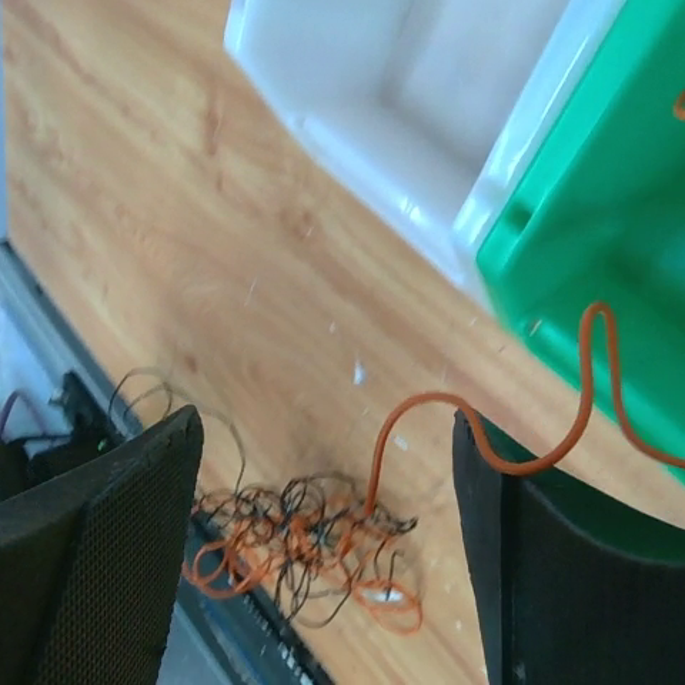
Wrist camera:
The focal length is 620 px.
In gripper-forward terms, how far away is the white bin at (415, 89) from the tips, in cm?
15.7 centimetres.
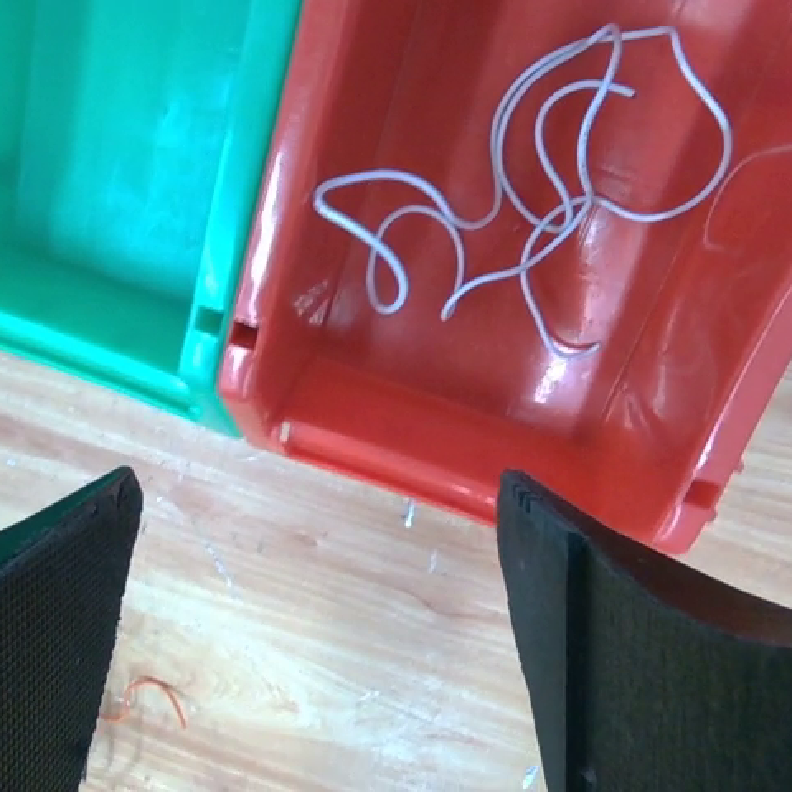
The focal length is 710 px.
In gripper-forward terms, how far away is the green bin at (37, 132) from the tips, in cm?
14.4 centimetres.
